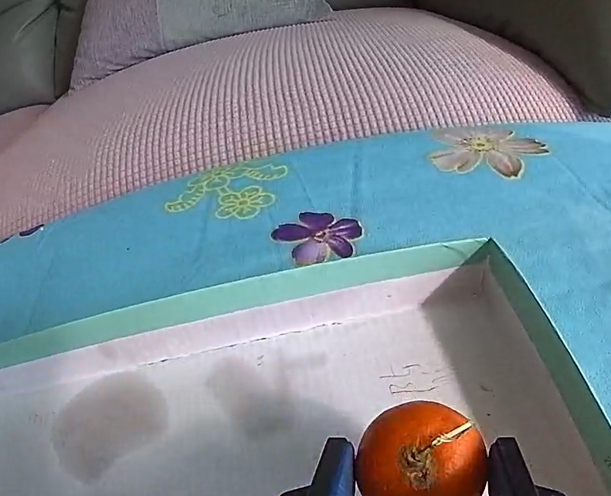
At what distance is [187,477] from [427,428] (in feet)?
0.325

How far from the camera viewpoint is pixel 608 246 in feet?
0.681

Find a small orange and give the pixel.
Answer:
(421, 467)

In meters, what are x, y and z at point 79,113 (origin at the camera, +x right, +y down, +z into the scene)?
(-0.283, -0.172, 0.524)

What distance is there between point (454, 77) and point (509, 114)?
64 millimetres

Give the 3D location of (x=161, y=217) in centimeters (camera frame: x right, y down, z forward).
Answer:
(-9.3, -2.2, 29.4)

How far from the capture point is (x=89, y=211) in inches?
12.77

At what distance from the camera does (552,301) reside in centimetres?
18.5

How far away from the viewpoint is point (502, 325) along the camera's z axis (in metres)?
0.176

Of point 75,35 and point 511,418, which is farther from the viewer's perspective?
point 75,35

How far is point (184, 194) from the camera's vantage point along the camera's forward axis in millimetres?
312

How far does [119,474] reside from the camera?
0.160m

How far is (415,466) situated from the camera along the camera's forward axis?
0.097 metres

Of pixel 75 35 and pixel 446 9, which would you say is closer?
pixel 446 9

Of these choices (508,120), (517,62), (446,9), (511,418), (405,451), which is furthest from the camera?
(446,9)

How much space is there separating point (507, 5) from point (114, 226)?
520mm

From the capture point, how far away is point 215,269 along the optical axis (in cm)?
24.3

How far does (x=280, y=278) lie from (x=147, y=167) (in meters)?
0.248
